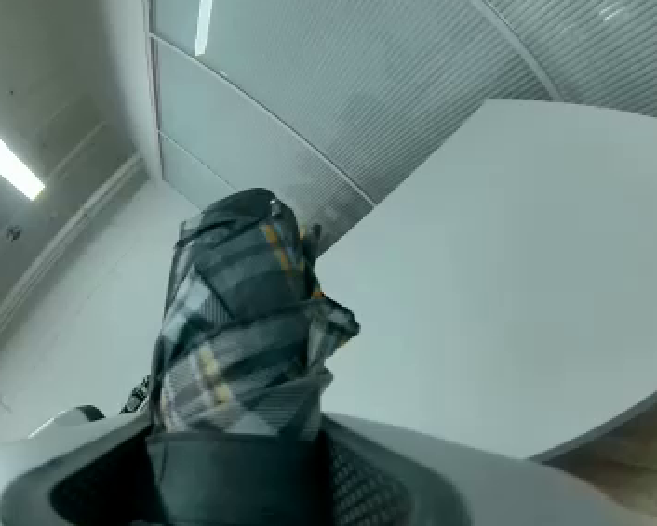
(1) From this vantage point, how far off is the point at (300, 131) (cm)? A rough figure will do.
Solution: 149 cm
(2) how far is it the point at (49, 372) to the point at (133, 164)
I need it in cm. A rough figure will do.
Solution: 258 cm
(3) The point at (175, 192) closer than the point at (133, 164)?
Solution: No
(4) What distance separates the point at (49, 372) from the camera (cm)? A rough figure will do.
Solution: 194 cm
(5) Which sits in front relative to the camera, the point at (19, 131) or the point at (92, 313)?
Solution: The point at (19, 131)
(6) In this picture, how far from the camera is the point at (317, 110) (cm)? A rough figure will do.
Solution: 133 cm
